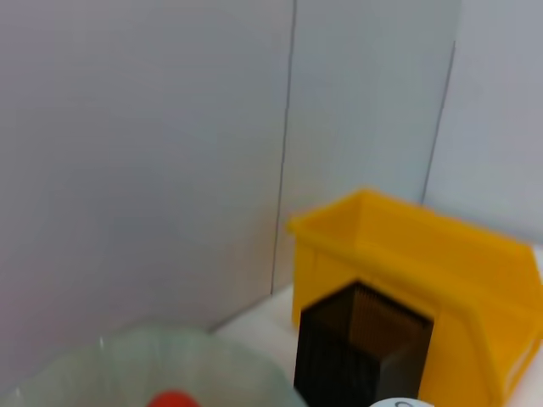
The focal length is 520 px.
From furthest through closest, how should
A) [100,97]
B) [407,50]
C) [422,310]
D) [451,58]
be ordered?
[451,58], [407,50], [422,310], [100,97]

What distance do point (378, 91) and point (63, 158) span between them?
0.412m

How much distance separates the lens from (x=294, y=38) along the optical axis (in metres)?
0.471

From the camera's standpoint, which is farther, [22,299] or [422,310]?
[422,310]

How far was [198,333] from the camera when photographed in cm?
43.2

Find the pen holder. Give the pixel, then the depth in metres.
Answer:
[357,348], 0.350 metres

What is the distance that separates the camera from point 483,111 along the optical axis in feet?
2.548

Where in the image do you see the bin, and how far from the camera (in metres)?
(440,271), 0.537 metres

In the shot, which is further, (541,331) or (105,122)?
(541,331)

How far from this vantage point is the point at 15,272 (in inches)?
13.26

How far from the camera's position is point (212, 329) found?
516 millimetres

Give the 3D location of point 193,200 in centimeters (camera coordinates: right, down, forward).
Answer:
(-6.1, -0.5, 43.7)

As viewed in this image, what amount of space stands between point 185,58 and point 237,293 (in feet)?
0.828

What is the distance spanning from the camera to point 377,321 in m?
0.411

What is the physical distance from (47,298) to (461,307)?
305mm

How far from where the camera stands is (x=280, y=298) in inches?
22.33

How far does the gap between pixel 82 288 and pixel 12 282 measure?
2.10 inches

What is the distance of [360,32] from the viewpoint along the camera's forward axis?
553 mm

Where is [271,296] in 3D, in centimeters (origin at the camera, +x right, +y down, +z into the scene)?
(0.6, 10.0, 57.2)
